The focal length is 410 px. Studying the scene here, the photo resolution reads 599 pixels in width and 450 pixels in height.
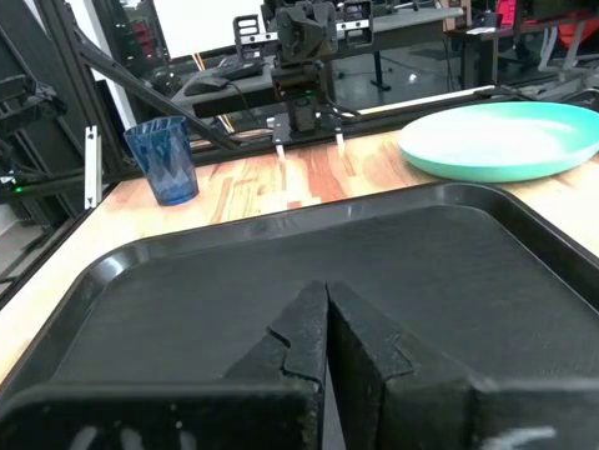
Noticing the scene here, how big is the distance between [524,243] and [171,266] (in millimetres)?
352

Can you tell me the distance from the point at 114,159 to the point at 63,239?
0.218 metres

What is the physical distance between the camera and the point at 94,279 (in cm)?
41.6

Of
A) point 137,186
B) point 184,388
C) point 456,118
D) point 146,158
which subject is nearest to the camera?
point 184,388

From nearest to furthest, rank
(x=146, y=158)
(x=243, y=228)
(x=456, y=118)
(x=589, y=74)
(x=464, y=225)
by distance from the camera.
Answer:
1. (x=464, y=225)
2. (x=243, y=228)
3. (x=146, y=158)
4. (x=456, y=118)
5. (x=589, y=74)

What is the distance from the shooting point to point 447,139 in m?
0.629

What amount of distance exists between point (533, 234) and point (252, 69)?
3.083 ft

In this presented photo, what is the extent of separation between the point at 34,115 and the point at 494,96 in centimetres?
85.7

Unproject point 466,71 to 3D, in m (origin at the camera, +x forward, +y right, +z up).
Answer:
(2.728, 1.114, 1.025)

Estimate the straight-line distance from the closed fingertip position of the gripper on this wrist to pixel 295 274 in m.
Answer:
0.283

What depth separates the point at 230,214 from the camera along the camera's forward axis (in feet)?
1.783

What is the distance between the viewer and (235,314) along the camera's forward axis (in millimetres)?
353

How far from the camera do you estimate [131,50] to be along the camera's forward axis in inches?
135.01

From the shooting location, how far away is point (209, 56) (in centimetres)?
322.9

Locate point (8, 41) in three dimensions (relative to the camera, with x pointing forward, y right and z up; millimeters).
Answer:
(2458, -1824, 1143)

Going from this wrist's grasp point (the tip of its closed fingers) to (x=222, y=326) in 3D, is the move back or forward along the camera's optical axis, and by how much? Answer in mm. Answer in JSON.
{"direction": "forward", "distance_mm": 233}

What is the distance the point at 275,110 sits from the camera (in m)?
1.106

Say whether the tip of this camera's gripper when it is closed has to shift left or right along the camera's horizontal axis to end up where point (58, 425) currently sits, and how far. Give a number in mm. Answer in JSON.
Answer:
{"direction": "left", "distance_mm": 29}

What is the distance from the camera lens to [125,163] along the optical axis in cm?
75.2

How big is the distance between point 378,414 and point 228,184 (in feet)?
1.956

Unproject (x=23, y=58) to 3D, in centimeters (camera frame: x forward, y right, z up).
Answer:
(255.9, -179.9, 108.3)

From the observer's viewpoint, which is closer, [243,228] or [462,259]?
[462,259]

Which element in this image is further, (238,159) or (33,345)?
(238,159)

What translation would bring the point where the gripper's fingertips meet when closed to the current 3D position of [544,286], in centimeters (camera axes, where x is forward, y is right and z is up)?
(21.1, 18.4, -3.0)

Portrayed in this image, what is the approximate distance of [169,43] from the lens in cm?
314.6

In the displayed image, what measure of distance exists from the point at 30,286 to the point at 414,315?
0.430 metres

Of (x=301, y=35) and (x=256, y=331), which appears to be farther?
(x=301, y=35)
